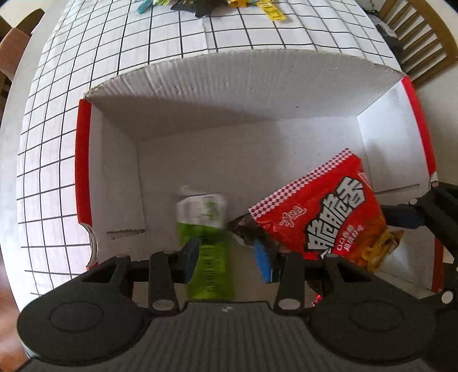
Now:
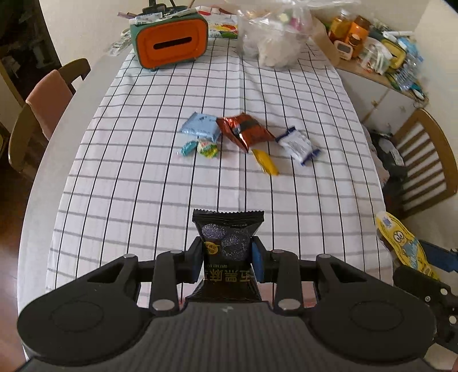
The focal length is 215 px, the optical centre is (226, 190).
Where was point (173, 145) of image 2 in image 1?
[129, 11]
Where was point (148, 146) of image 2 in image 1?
[105, 22]
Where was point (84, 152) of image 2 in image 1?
[45, 57]
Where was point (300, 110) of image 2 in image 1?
out of view
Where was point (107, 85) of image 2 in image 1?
[63, 9]
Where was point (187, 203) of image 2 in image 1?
[147, 42]
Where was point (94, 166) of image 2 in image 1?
[54, 62]
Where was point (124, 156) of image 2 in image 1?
[82, 39]
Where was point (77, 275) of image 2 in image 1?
[41, 164]
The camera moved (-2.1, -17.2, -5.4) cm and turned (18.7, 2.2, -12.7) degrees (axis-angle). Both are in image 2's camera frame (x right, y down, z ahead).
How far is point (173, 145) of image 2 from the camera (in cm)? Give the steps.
Same point in image 1: (129, 11)
Lens distortion: too large to triangulate
Depth by eye ≈ 40.1 cm
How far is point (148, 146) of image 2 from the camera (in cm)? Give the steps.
Same point in image 1: (105, 22)
Lens distortion: too large to triangulate
Depth by eye ≈ 39.5 cm
